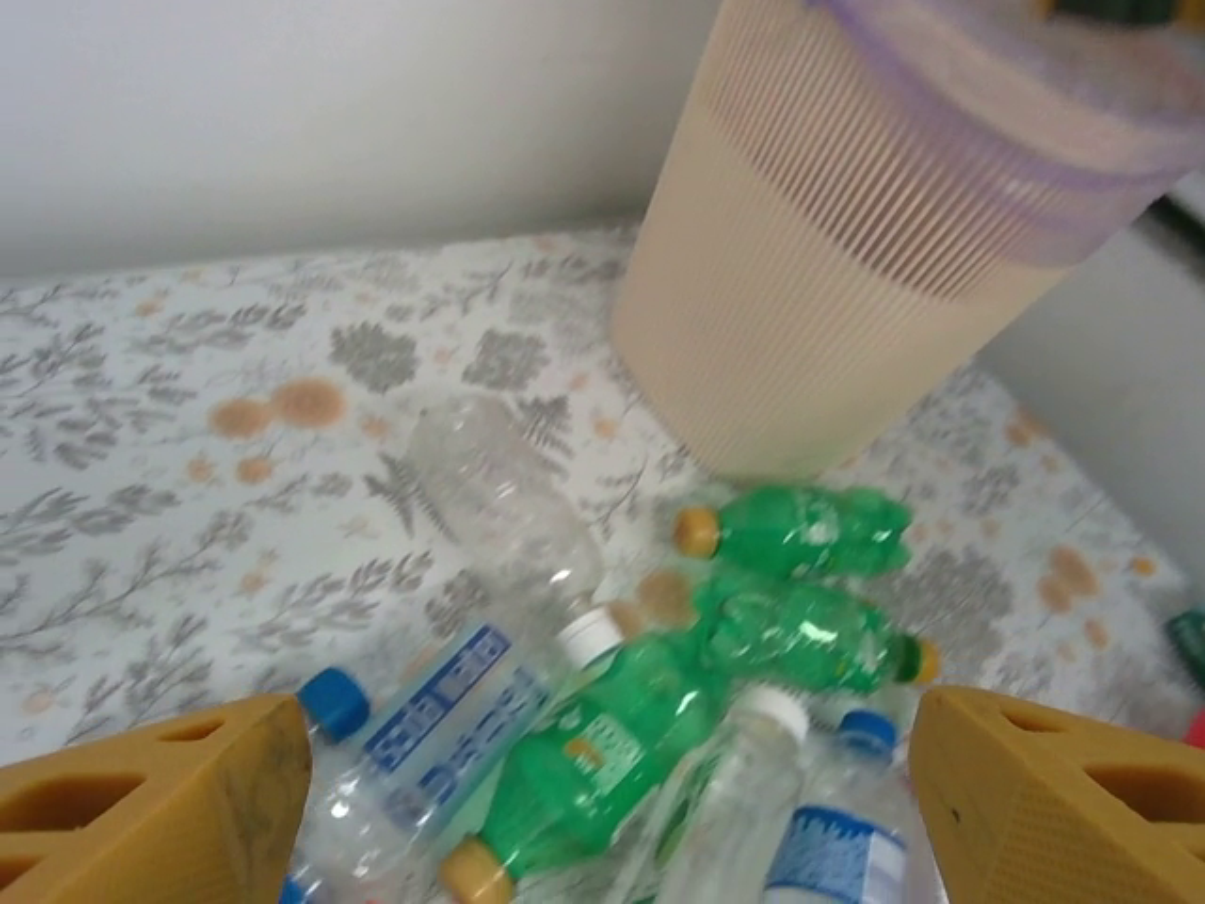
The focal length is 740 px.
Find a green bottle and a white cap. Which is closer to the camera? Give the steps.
Green bottle: pixel (780, 532), depth ~ 44.3 cm
White cap: pixel (592, 635), depth ~ 37.3 cm
Comparison: 37.3 < 44.3
Closer to the camera: white cap
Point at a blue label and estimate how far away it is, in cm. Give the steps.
Position in the image: (479, 654)
Edges: (375, 761), (498, 631)
Span in pixels = sqrt((498 - 375)**2 + (761 - 631)**2) = 179 px
Real span ~ 7.5 cm
Depth = focal length * real span / span in pixels = 740 * 7.5 / 179 = 31.0 cm
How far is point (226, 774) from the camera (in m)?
0.076
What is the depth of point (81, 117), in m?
0.432
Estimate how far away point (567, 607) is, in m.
0.389
